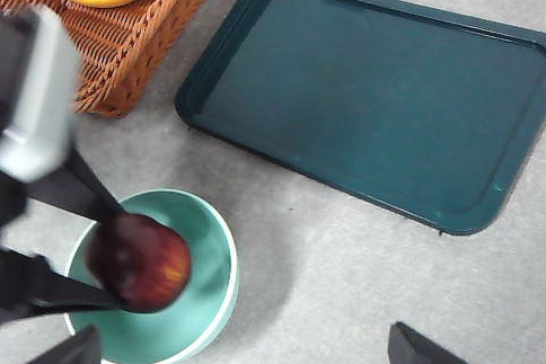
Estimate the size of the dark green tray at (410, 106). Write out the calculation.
True size ≈ 26.7 cm
Opposite edges: (224, 22), (529, 146)
Apparent size = √((529 - 224)² + (146 - 22)²) = 329 px
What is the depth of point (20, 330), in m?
0.40
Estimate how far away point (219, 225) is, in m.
0.33
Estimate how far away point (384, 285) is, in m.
0.33
